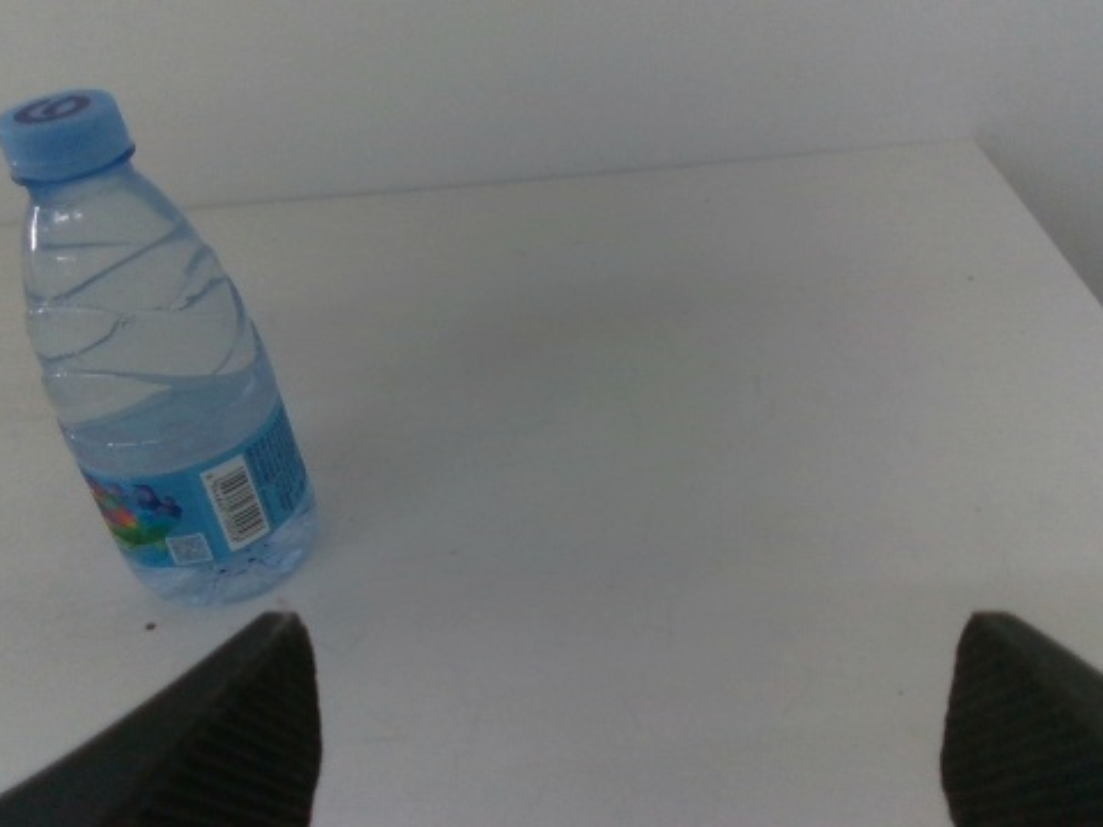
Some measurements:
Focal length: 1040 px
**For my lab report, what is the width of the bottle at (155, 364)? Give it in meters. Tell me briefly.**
Measured across, the bottle at (155, 364) comes to 0.060 meters.

